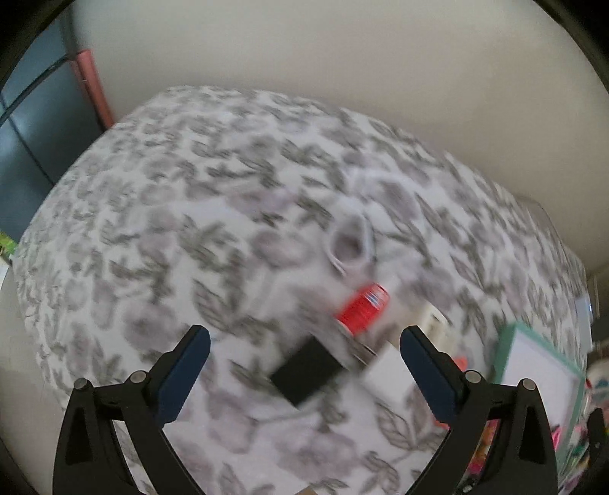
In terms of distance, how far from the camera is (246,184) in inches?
11.19

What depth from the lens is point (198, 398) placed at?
173mm

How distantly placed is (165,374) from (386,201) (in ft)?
0.92

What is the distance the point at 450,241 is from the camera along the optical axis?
9.91 inches

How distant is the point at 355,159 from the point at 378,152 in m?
0.05

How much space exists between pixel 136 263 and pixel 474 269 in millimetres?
414

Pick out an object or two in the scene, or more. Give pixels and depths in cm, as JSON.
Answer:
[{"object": "leaf-patterned cloth", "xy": [171, 229], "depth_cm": 25.1}]

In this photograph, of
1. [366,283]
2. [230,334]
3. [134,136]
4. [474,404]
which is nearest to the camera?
[474,404]

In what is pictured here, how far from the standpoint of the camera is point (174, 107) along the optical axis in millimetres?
408

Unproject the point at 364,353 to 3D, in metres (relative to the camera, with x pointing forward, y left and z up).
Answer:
(0.198, -0.056, -0.085)

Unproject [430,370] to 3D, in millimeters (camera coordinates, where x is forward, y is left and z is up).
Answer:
(76, -51, -44)

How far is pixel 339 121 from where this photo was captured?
35.6 centimetres

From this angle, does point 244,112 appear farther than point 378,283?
Yes

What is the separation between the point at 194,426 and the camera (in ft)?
0.53

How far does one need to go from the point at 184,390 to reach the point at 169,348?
14.8cm

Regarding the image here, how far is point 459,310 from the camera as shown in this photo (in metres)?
0.21

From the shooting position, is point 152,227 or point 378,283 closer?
point 378,283

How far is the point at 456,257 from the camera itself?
0.798 ft
